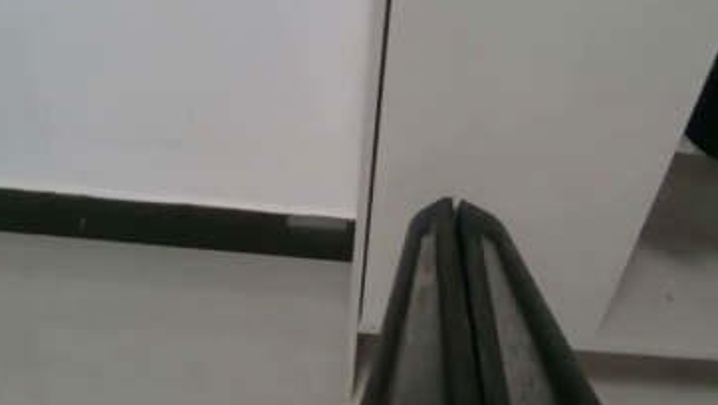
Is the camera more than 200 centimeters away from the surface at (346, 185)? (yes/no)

No.

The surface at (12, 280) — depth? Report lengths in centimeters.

73 centimeters.

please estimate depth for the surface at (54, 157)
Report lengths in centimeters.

73 centimeters.

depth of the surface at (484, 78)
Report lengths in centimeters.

40 centimeters.

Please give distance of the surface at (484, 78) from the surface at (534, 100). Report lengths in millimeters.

37 millimeters.

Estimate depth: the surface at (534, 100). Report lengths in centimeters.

41 centimeters.

